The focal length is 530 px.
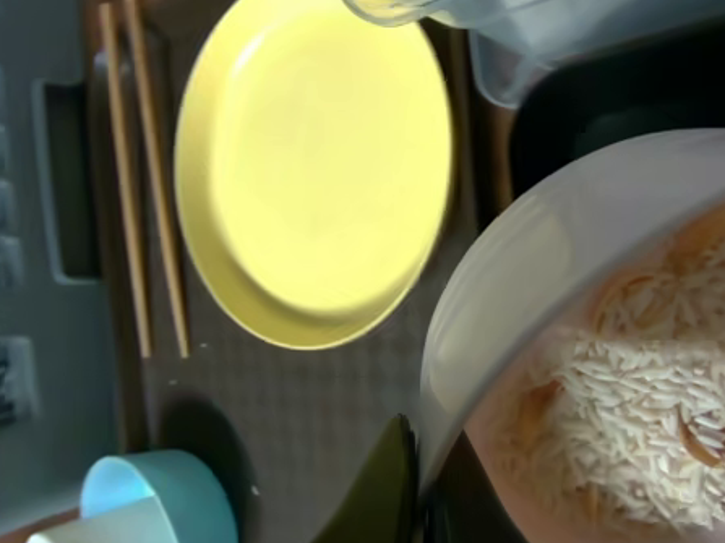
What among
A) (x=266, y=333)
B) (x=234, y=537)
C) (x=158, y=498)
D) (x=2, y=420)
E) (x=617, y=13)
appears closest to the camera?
(x=617, y=13)

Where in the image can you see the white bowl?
(514, 308)

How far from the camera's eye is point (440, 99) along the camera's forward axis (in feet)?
0.67

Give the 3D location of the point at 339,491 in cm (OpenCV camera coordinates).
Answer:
(-1.1, 11.8, 28.6)

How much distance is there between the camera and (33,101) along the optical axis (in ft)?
1.30

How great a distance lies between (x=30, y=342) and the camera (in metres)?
0.39

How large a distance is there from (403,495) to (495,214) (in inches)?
6.32

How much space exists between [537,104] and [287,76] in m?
0.15

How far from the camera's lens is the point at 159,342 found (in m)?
0.38

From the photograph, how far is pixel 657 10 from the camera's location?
0.530ft

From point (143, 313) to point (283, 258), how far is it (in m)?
0.15

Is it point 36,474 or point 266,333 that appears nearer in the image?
point 266,333

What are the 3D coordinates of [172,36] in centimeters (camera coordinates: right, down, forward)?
(-11.8, -14.8, 34.2)

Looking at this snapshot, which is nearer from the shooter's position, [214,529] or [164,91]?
[214,529]

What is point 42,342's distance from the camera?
39.5 cm

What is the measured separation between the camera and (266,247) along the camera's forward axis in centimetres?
29.9

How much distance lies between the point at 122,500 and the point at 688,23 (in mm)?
423

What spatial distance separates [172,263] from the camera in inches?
14.06
